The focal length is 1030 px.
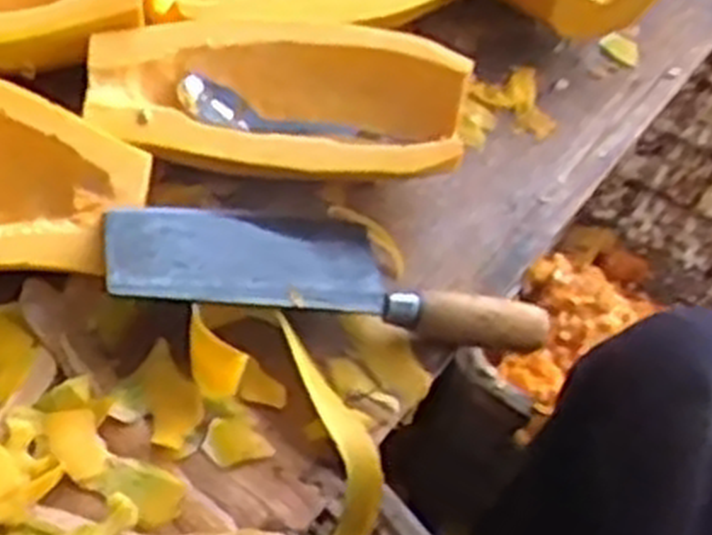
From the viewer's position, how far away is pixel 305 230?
673 millimetres

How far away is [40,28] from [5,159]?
0.334 feet

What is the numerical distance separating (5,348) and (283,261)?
0.172m

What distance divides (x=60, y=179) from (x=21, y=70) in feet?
0.331

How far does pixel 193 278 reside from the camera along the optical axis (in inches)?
23.19

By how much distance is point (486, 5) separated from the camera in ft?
2.701

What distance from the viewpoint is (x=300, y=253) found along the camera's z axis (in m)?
0.639

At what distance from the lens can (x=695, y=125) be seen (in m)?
1.150

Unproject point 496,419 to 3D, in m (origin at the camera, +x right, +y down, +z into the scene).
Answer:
(0.103, 0.117, 0.806)

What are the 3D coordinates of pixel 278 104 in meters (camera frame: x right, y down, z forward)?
(-0.054, -0.109, 0.704)

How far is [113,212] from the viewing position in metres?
0.607

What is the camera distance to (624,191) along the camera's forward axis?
48.72 inches

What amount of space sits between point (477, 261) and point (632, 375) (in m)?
0.190

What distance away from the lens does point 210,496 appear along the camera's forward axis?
21.78 inches

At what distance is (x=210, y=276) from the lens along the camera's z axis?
0.593m

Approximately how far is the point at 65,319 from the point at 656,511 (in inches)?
13.26

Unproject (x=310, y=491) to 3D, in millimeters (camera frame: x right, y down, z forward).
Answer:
(-26, 124, 568)

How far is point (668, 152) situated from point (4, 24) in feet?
2.515
